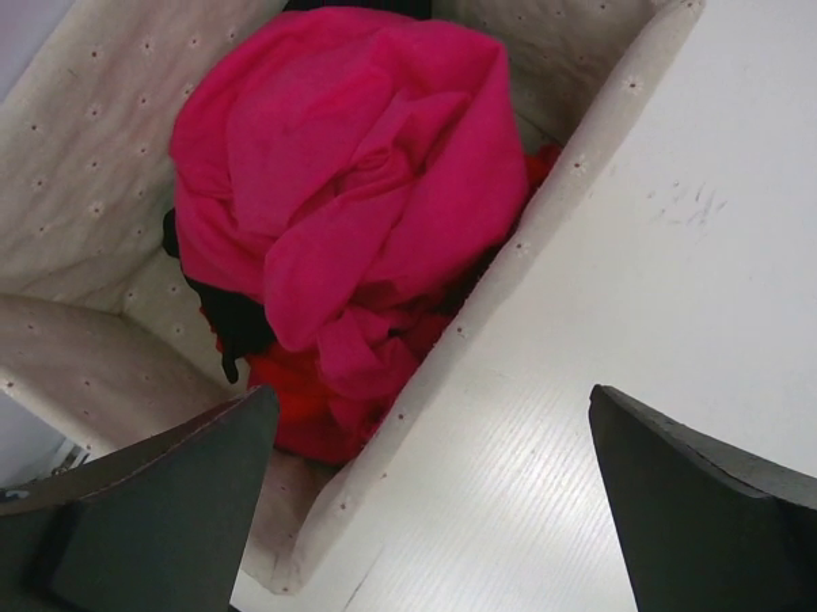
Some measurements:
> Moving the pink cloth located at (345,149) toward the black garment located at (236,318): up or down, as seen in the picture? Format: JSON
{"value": "down"}
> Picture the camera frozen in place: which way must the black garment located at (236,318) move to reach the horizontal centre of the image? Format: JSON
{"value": "right"}
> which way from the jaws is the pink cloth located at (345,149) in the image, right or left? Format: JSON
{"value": "left"}
